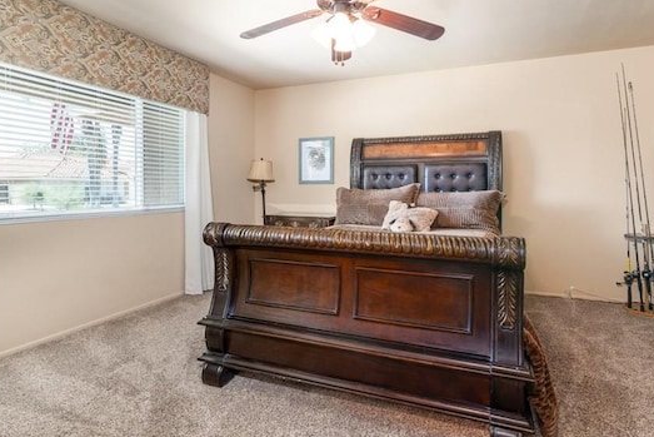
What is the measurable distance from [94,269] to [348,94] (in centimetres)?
318

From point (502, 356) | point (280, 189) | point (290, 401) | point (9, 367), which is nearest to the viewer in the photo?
point (502, 356)

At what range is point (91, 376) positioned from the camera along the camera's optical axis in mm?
2247

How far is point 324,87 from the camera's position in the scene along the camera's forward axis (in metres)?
4.43

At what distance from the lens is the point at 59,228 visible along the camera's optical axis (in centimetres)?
280

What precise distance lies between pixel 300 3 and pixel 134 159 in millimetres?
2078

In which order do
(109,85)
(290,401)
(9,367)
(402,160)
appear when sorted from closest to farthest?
1. (290,401)
2. (9,367)
3. (109,85)
4. (402,160)

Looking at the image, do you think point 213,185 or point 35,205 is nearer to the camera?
point 35,205

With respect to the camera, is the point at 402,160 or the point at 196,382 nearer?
the point at 196,382

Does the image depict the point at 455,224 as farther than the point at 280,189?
No

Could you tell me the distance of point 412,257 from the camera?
5.38 feet

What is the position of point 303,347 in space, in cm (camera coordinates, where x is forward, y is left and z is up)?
(190, 12, -67)

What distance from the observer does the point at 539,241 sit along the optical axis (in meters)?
3.53

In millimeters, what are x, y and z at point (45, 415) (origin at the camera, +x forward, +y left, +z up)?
(1888, 1389, -970)

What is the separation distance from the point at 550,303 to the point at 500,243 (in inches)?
95.6

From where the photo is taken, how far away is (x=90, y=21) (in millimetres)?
2774

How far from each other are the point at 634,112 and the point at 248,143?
168 inches

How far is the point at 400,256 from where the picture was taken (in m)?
1.66

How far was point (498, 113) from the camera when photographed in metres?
3.58

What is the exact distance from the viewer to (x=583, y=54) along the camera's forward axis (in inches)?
126

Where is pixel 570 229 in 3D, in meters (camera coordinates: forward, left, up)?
(3.40, -2.46, -0.11)

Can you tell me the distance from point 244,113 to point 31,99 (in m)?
2.35

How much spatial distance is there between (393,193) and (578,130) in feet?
6.32
